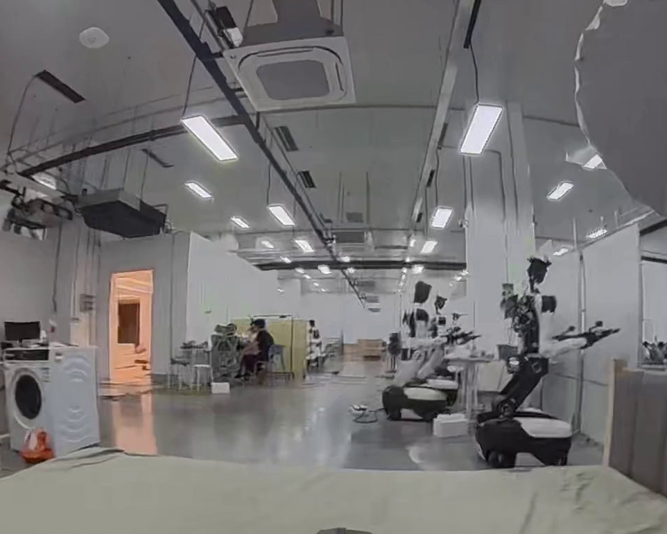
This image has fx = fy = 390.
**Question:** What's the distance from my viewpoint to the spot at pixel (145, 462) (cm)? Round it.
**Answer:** Around 113 centimetres.

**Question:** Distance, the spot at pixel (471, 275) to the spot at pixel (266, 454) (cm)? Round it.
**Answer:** The distance is about 474 centimetres.

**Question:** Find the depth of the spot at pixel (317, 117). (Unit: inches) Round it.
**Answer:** Around 295 inches.

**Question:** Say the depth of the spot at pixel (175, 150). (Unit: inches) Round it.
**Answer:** Looks like 323 inches.

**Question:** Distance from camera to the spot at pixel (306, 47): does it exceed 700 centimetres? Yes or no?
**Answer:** No

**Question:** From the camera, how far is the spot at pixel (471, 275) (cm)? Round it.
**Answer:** I'd estimate 638 centimetres.

